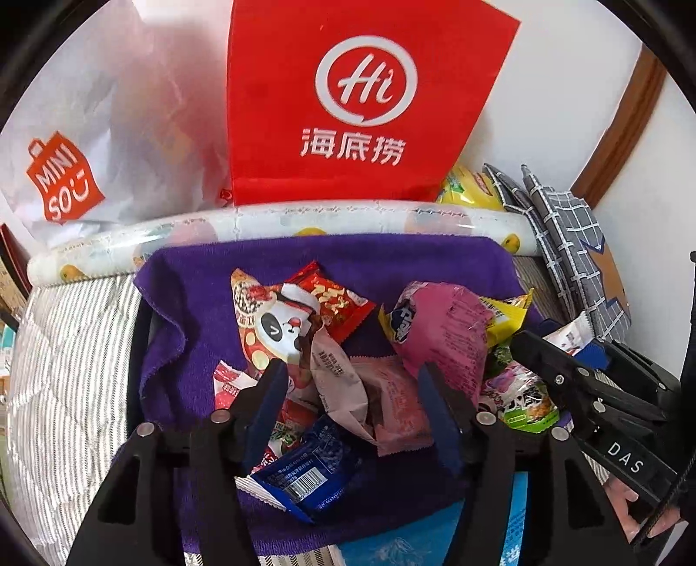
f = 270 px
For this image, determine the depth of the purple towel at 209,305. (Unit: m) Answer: It's 0.187 meters away.
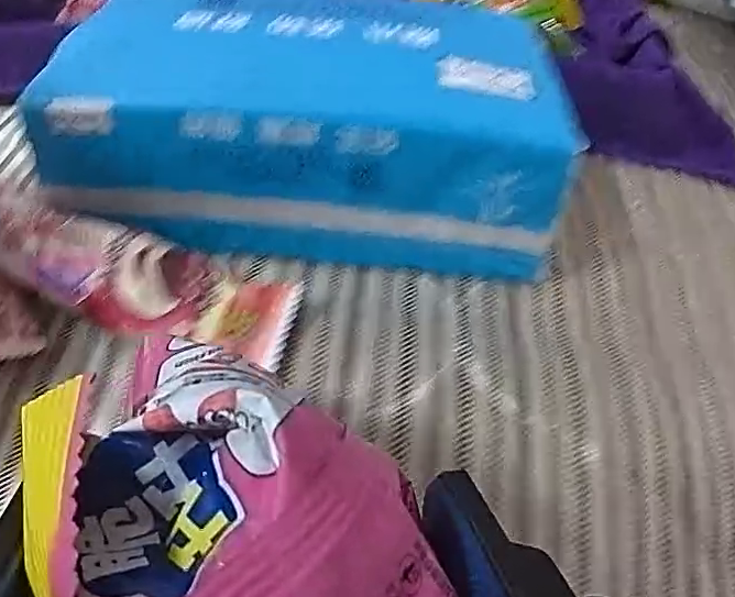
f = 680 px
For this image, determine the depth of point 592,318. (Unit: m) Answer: It's 0.204 meters away.
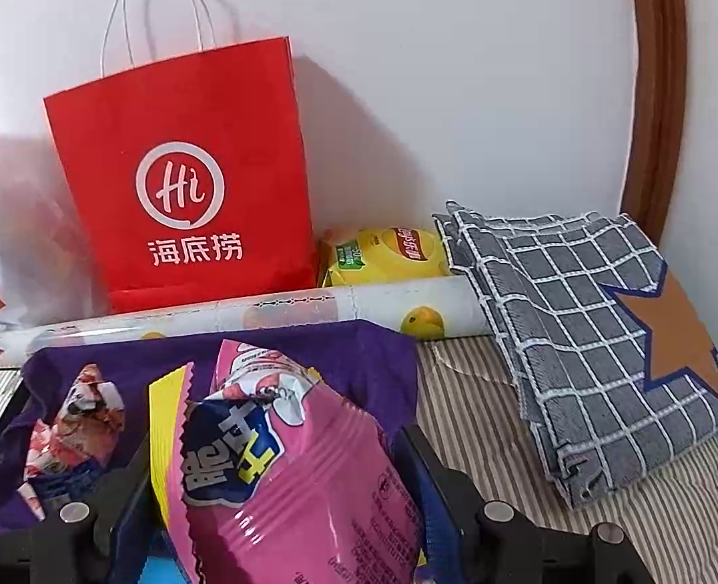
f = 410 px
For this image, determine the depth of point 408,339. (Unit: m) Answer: It's 0.349 meters away.
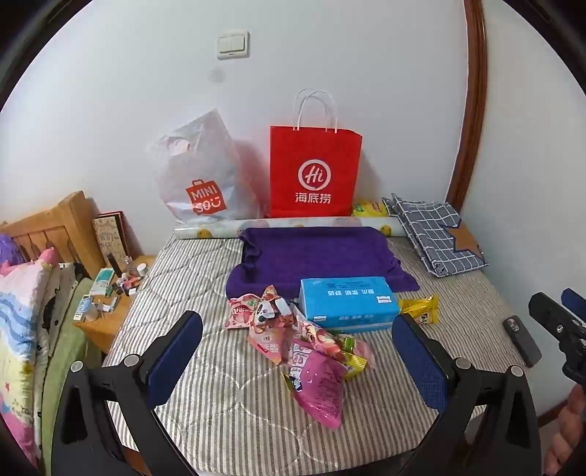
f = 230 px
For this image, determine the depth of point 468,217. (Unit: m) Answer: It's 0.664 meters away.
